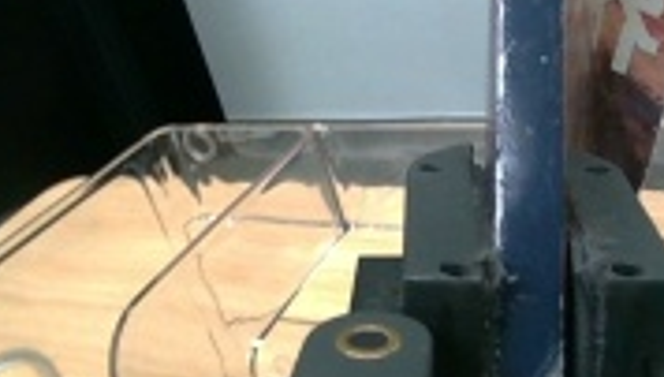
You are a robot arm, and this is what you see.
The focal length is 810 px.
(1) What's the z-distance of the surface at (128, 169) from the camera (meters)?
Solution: 0.333 meters
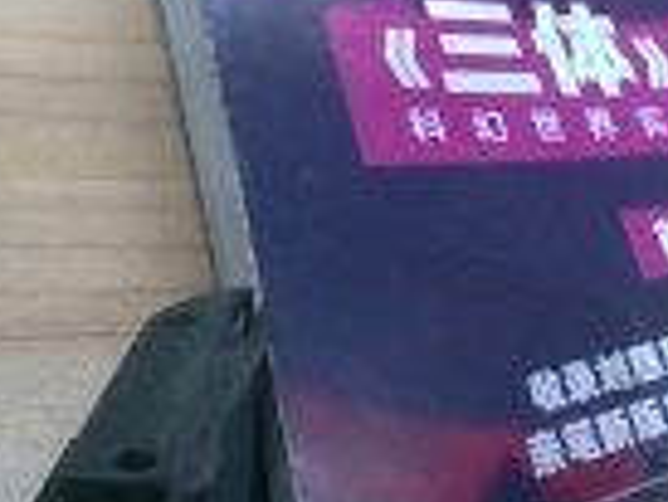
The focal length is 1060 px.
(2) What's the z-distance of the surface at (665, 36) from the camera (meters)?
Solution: 0.159 meters
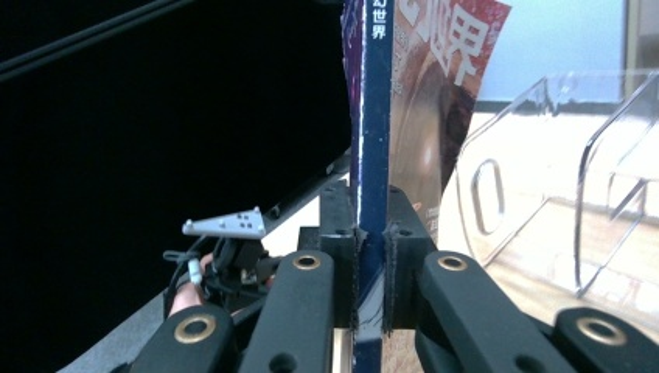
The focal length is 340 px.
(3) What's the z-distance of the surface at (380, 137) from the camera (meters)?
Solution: 0.082 meters
